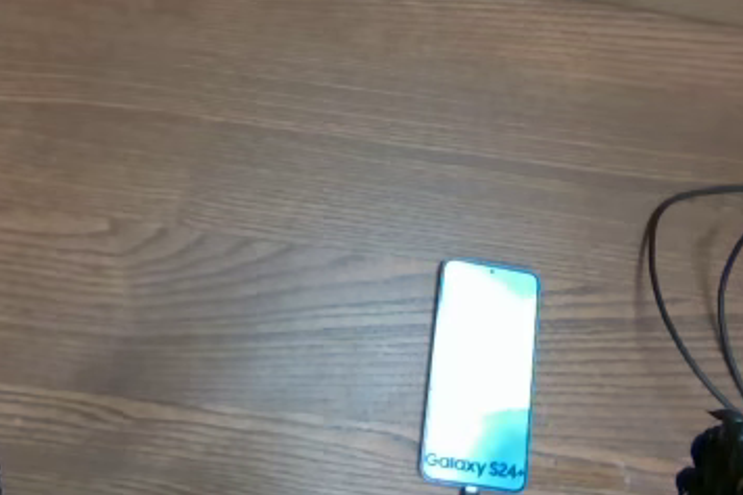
Counting pixel columns from the left edge, does the phone come before the middle column?
no
Scanning the photo from its right edge to its left, does the centre come before or after the phone?
after
